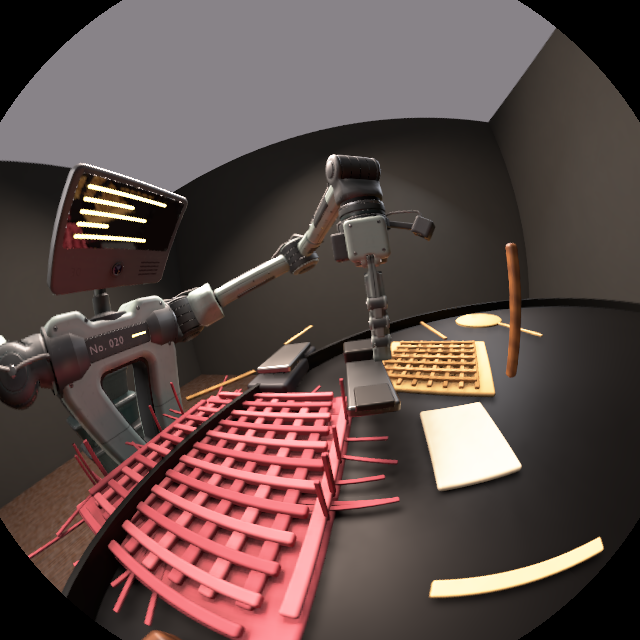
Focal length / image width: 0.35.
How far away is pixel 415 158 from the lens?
66.72 inches

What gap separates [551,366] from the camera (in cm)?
24.9

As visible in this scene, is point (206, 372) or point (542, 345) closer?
point (542, 345)

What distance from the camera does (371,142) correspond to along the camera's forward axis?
1750mm

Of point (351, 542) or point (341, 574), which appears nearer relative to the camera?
point (341, 574)

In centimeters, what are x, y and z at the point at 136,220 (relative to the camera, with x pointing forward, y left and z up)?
(26.1, 30.2, 16.4)

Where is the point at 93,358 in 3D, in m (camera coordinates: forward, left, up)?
(0.230, 0.363, -0.062)

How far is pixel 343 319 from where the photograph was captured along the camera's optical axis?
2.188 metres

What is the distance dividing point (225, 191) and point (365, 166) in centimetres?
259.1

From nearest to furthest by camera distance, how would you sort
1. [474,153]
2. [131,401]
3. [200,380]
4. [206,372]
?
[131,401] < [474,153] < [200,380] < [206,372]

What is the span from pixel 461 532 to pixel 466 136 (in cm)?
290.9

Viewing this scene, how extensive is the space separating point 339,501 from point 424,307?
2.099 metres

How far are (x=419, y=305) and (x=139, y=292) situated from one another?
9.576 feet

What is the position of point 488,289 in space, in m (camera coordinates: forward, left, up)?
(1.797, -1.664, 0.301)

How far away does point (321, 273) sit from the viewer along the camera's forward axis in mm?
2145

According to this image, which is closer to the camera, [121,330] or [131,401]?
[121,330]

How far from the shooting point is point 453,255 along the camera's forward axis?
1.825 meters

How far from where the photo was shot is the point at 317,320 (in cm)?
224.8

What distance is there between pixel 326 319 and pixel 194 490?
2083mm

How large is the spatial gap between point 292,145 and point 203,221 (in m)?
1.364

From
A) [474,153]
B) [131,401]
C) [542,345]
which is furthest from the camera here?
[474,153]

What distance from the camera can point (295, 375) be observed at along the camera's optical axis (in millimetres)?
413

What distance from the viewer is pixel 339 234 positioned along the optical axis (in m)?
0.280
